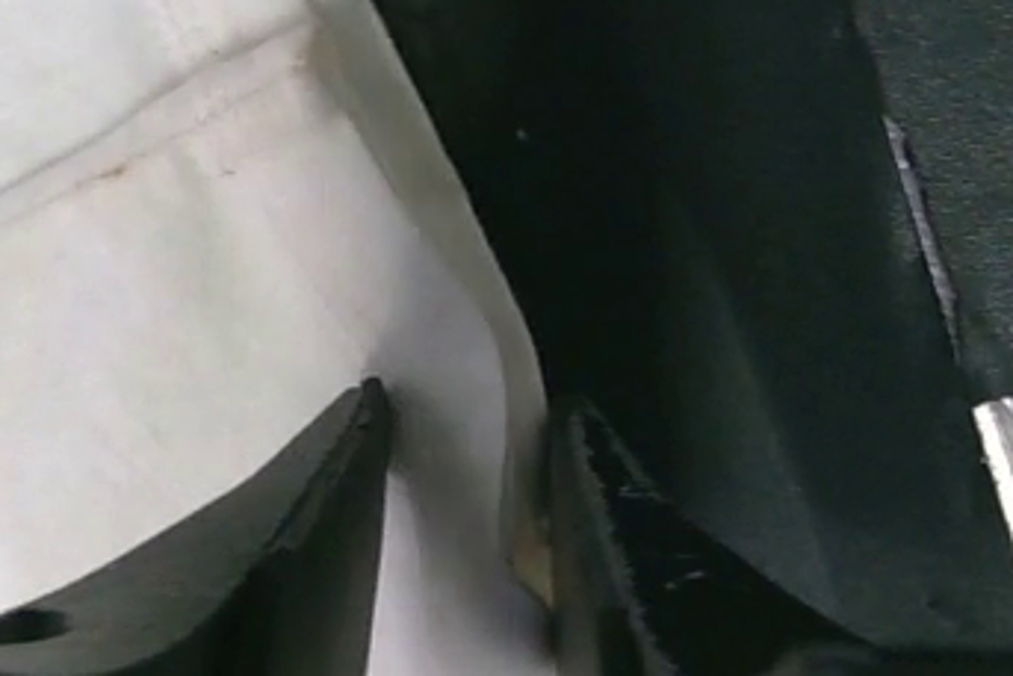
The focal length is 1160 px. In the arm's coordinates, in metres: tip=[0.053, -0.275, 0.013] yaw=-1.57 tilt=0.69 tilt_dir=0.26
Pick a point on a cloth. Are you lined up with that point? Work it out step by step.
Cloth: at (13, 172)
Going straight down, the gripper lands at: (463, 419)
Error right in the picture: about -0.062 m
Error up in the picture: about 0.030 m
Picture right, in the arm's axes = (cos(yaw), sin(yaw)) = (cos(-1.57), sin(-1.57)) = (0.001, -1.000)
Picture up, in the arm's axes = (-sin(yaw), cos(yaw)) = (1.000, 0.001)
Move = error right * picture right + error up * picture up = -0.062 * (0.001, -1.000) + 0.030 * (1.000, 0.001) = (0.030, 0.062) m
Target = tip + move = (0.053, -0.275) + (0.030, 0.062) = (0.083, -0.213) m
Length of the move = sqrt(0.030^2 + 0.062^2) = 0.069 m
Lined up (within 0.02 m)? 0.069 >= 0.02, so no
